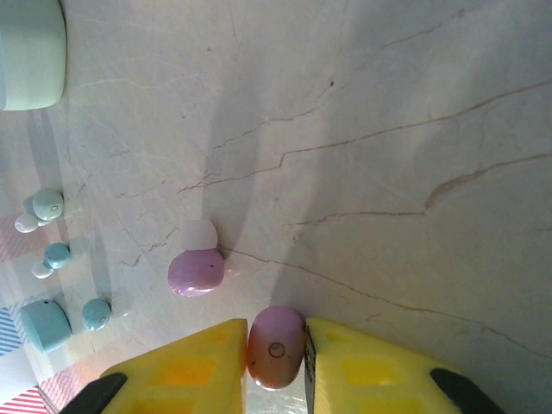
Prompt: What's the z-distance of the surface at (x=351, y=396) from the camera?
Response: 56mm.

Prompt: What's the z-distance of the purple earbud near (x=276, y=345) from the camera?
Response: 84mm.

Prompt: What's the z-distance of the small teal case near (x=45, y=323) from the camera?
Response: 287mm.

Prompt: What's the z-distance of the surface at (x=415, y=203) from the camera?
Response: 64mm.

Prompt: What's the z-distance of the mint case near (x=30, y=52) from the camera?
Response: 131mm.

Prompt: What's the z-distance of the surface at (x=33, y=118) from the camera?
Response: 203mm.

